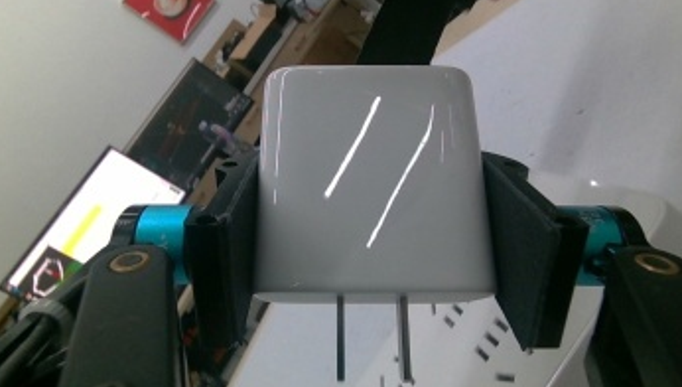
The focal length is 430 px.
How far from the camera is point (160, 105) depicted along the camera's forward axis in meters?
1.746

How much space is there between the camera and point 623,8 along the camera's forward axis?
0.827ft

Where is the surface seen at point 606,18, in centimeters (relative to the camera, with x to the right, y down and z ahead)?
(16.2, -10.7, 26.1)

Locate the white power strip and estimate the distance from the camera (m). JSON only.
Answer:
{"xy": [474, 364], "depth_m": 0.161}

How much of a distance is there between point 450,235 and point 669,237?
9.5cm

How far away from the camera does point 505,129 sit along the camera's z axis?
0.937 feet

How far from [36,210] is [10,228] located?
0.586 feet

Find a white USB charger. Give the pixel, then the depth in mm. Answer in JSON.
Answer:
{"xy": [369, 198], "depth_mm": 80}

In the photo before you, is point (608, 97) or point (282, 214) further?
point (608, 97)

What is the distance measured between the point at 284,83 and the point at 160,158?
1803 millimetres

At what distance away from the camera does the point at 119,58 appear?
115.15 inches

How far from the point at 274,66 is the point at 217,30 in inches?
29.49

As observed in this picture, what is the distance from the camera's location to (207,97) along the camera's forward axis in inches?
71.47

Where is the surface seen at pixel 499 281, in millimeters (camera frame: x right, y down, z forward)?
(30, 16, 81)

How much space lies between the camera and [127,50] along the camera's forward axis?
9.665 ft

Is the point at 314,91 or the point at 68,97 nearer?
the point at 314,91

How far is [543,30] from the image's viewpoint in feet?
1.037

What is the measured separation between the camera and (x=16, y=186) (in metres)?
2.688

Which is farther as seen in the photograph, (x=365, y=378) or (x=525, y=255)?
(x=365, y=378)
